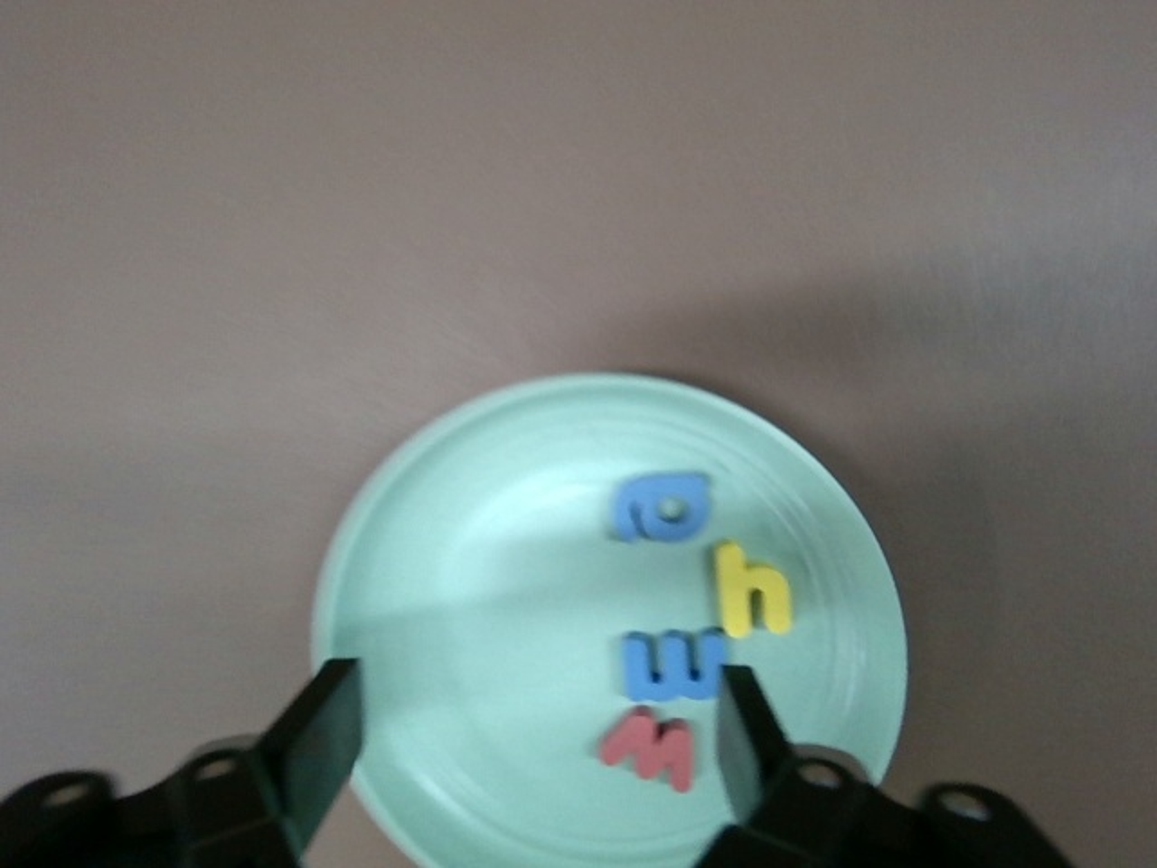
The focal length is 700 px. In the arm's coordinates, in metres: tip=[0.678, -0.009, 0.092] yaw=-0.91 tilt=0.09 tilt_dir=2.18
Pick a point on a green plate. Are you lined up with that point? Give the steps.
Green plate: at (483, 592)
Spot straight below the gripper: (579, 587)
Offset right in the image ~ -0.037 m
Offset up in the image ~ -0.002 m
Image right, in the arm's axes = (cos(yaw), sin(yaw)) = (cos(-0.91), sin(-0.91)) = (0.614, -0.790)
Image up, in the arm's axes = (-sin(yaw), cos(yaw)) = (0.790, 0.614)
Move = offset right * image right + offset up * image up = -0.037 * (0.614, -0.790) + (-0.002) * (0.790, 0.614) = (-0.024, 0.028) m
New position = tip + move = (0.678, -0.009) + (-0.024, 0.028) = (0.654, 0.019) m
Distance to move = sqrt((-0.024)**2 + 0.028**2) = 0.037 m
Lined up (within 0.02 m)? 0.037 >= 0.02, so no
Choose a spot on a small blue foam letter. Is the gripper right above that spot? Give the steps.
Small blue foam letter: at (664, 507)
Spot straight below the gripper: (579, 587)
Offset right in the image ~ 0.032 m
Offset up in the image ~ 0.031 m
Image right, in the arm's axes = (cos(yaw), sin(yaw)) = (cos(-0.91), sin(-0.91)) = (0.614, -0.790)
Image up, in the arm's axes = (-sin(yaw), cos(yaw)) = (0.790, 0.614)
Move = offset right * image right + offset up * image up = 0.032 * (0.614, -0.790) + 0.031 * (0.790, 0.614) = (0.044, -0.006) m
New position = tip + move = (0.678, -0.009) + (0.044, -0.006) = (0.722, -0.015) m
Distance to move = sqrt(0.044**2 + (-0.006)**2) = 0.044 m
Lined up (within 0.02 m)? 0.044 >= 0.02, so no
